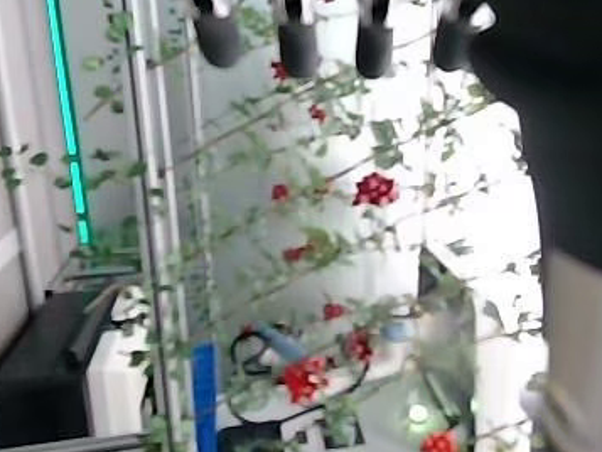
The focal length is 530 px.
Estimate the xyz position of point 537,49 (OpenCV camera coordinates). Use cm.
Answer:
(3.2, -2.4, 6.8)

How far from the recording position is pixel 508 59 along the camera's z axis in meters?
0.07

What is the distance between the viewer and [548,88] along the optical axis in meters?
0.07

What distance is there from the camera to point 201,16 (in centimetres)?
16.8

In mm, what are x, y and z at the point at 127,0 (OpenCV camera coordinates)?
(-250, -331, 804)

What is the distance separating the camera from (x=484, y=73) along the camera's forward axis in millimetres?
78

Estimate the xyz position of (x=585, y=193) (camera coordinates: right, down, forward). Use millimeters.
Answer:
(41, -5, 71)

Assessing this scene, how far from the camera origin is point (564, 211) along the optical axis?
0.251 ft

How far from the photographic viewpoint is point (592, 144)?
67 mm

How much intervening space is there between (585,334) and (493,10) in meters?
0.05

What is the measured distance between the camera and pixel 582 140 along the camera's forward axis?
0.222ft

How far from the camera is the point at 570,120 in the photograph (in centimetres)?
6.7

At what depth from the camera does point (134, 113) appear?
34.37 inches
